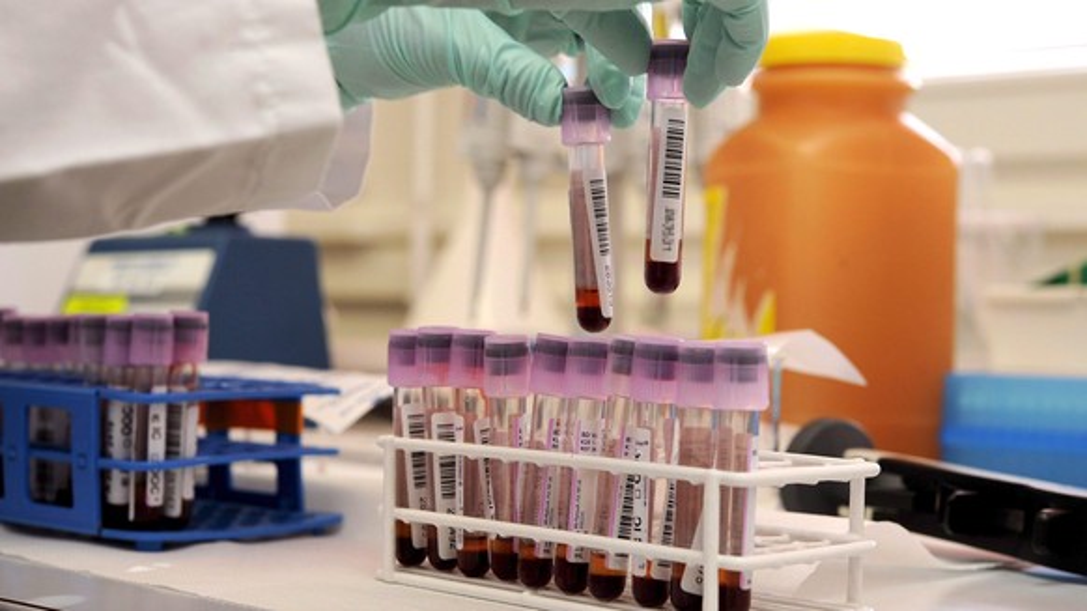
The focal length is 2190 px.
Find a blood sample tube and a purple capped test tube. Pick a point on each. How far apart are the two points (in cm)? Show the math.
Blood sample tube: at (607, 481), depth ~ 74.7 cm
Purple capped test tube: at (589, 206), depth ~ 77.7 cm
Gap in the image plane ~ 9.5 cm
Depth gap = 77.7 - 74.7 = 3.0 cm
Straight-line distance = sqrt(gap in the image plane**2 + depth gap**2) = sqrt(9.5**2 + 3.0**2) = 10.0 cm
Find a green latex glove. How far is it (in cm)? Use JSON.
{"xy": [443, 60], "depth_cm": 82.5}
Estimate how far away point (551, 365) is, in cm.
76.4
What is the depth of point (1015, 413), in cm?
106.5
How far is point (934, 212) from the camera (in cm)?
110.8
